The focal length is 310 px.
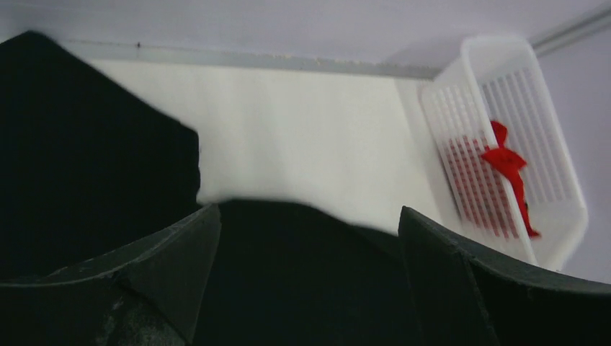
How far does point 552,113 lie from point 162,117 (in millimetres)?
614

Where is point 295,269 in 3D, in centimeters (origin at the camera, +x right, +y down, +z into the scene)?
(-1.6, 9.6, 31.8)

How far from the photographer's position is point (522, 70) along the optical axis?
1.795 ft

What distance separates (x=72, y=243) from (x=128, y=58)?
16.0 centimetres

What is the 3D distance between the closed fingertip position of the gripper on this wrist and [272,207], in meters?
0.173

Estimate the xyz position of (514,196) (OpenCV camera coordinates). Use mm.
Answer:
(261, 26, 397)

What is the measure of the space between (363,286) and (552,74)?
1.688 ft

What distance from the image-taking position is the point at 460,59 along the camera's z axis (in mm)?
412

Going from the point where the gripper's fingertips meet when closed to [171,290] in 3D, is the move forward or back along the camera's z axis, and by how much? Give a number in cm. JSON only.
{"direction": "back", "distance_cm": 5.3}

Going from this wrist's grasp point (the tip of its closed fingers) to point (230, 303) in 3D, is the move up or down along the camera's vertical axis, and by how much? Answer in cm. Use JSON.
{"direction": "down", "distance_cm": 9.7}

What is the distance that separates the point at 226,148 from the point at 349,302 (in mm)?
215

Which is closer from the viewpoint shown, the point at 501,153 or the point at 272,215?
the point at 272,215

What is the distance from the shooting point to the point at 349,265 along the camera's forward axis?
358 millimetres

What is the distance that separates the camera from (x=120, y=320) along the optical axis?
7.1 centimetres

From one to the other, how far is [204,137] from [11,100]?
0.135 meters

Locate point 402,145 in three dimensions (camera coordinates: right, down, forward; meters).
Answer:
(0.135, -0.044, 0.461)

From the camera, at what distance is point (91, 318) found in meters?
0.062

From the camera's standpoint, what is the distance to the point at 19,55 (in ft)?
0.735

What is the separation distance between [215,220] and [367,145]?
12.14 inches

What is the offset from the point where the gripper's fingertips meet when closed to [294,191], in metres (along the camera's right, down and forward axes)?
(-0.017, -0.001, 0.190)

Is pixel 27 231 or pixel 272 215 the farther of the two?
pixel 272 215

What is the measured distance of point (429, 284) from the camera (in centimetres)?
11.1

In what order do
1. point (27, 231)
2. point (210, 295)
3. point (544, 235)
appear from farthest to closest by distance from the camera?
point (544, 235)
point (210, 295)
point (27, 231)

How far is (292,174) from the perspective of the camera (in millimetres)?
342

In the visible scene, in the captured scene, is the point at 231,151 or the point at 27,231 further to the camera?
the point at 231,151

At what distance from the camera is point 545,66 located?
55.3cm

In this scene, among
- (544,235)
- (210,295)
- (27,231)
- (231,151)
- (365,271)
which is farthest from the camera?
(544,235)
